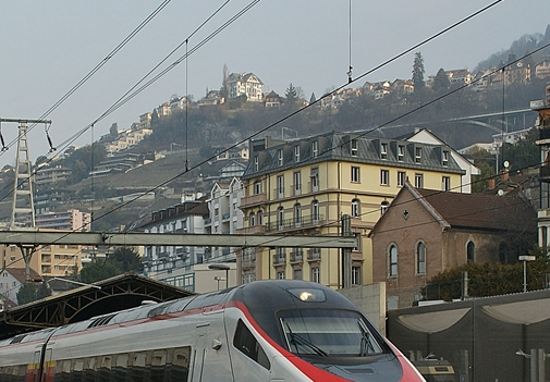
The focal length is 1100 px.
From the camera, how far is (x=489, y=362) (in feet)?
90.8

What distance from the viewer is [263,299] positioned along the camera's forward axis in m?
17.1

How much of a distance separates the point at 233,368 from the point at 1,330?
2959cm

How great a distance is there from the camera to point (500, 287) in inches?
2280

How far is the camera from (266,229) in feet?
239

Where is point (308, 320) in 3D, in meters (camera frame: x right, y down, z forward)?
(0.50, 1.95, 16.59)

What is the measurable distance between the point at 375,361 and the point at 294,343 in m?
1.19

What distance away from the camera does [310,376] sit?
15.3m

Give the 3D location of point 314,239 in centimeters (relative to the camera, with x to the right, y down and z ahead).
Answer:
(107, 137, 3085)

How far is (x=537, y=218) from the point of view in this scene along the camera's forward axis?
70.1 meters

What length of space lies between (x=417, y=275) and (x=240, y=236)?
39236 millimetres

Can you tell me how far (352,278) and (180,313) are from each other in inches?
2004

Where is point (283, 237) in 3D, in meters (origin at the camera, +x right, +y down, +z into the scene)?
(0.23, 1.29, 30.25)

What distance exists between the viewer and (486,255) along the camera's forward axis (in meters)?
69.8

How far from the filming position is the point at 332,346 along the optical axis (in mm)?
16186

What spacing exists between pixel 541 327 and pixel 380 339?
10439 mm

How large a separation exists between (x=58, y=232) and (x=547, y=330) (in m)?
12.7

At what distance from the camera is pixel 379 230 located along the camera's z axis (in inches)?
2819
